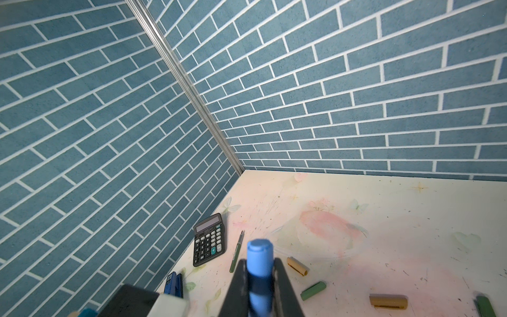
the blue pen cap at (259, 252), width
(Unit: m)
0.012

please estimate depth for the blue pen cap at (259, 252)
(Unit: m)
0.080

